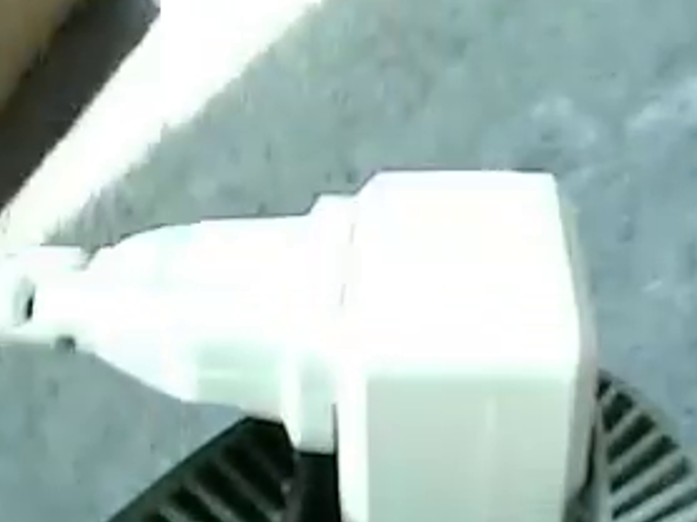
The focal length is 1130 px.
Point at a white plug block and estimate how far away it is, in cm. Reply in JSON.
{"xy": [467, 375], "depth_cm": 10.1}
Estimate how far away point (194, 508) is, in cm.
10.3
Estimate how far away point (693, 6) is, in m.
0.210
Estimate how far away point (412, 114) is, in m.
0.242
